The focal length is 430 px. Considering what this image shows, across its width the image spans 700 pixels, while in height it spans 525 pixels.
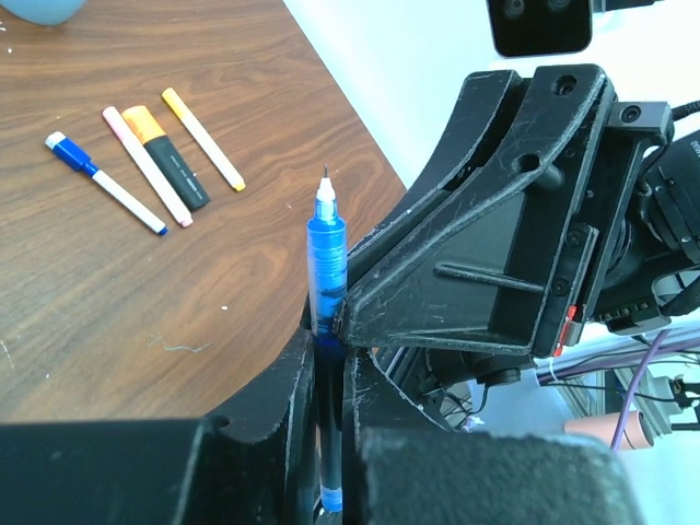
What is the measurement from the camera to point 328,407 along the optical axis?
12.1cm

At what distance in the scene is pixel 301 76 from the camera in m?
0.64

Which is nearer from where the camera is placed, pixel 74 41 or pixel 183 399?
pixel 183 399

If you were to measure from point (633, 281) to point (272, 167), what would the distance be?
39.8 centimetres

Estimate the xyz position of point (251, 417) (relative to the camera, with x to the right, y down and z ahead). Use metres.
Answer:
(-0.019, 0.027, 0.076)

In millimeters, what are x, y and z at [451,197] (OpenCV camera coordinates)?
(29, -21, 133)

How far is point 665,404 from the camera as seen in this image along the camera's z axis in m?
1.25

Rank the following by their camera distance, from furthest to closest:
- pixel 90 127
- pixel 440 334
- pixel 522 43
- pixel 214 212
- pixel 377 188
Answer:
pixel 377 188 > pixel 214 212 > pixel 90 127 > pixel 522 43 > pixel 440 334

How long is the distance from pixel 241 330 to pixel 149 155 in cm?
18.2

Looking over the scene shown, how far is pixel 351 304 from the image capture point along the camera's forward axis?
0.11 m

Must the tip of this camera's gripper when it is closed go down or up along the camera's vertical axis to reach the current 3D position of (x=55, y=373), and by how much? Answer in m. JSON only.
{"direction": "down", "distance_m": 0.048}

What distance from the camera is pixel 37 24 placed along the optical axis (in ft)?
1.20

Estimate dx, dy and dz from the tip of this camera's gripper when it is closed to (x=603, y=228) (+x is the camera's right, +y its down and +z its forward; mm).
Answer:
(96, -38, 3)

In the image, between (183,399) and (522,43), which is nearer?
(522,43)

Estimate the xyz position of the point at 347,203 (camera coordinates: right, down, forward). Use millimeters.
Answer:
(-14, -87, 600)

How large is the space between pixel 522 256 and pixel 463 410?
0.51 metres

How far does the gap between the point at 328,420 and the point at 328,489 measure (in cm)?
2.4

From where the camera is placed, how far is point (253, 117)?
52.4 centimetres

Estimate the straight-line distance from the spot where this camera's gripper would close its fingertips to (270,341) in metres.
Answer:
0.29

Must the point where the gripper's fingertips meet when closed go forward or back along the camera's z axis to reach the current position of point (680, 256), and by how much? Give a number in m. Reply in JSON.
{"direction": "forward", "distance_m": 0.078}

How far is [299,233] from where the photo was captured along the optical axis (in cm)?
50.7

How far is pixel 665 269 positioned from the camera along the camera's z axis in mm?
232

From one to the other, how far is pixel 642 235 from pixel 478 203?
0.14 m

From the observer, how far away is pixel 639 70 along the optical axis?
0.58m

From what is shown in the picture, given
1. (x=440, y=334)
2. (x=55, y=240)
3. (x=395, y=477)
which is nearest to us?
(x=395, y=477)

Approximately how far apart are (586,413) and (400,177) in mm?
675
